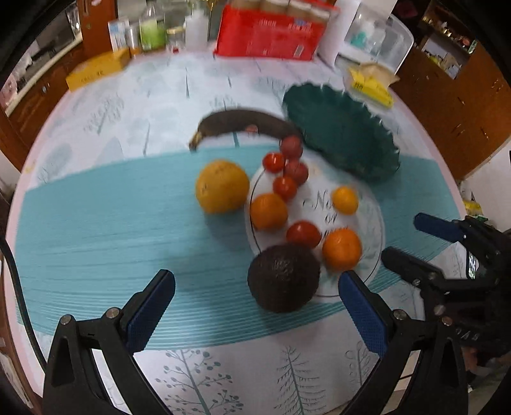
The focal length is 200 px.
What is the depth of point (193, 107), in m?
0.272
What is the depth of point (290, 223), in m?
0.221
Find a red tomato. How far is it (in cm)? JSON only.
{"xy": [302, 234], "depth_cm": 19.2}
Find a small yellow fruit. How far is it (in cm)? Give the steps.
Location: (345, 200)
Opposite edges: (345, 185), (345, 215)
Apparent size = 215 - 185 = 30 px
Actual size ~ 3.6 cm
Distance = focal length * actual size / apparent size = 200 * 3.6 / 30 = 24.0 cm
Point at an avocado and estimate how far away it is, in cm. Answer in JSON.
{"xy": [284, 277], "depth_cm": 14.5}
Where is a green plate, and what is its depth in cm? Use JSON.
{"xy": [341, 133], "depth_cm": 29.7}
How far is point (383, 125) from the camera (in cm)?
31.8
